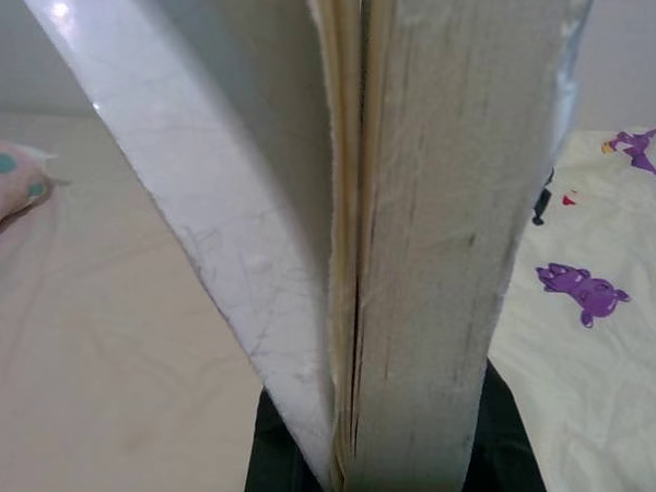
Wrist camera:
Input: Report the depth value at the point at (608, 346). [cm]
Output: 50.0
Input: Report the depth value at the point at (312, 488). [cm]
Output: 6.4
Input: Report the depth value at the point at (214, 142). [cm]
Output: 5.7
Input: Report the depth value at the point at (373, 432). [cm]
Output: 6.2
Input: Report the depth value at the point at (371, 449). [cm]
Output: 6.3
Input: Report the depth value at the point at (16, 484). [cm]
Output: 43.5
